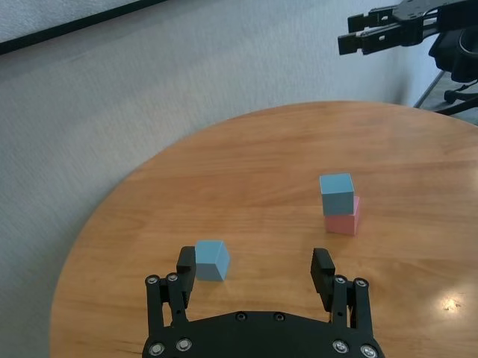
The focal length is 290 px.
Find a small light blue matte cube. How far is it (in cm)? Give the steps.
Position in the image: (213, 259)
Endpoints: (212, 241), (212, 280)
Apparent span = 280 - 241 = 39 px
Real span ≈ 4.1 cm
Depth = focal length * real span / apparent span = 290 * 4.1 / 39 = 30.5 cm
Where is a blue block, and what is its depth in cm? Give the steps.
Position in the image: (336, 186)
Endpoints: (335, 173), (339, 214)
Apparent span = sqrt((339 - 335)^2 + (214 - 173)^2) = 41 px
Real span ≈ 4.2 cm
Depth = focal length * real span / apparent span = 290 * 4.2 / 41 = 29.7 cm
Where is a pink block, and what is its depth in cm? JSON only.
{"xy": [340, 224], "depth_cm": 30.5}
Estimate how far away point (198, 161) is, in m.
0.515
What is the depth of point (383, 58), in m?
1.297
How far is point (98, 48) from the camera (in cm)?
45.3
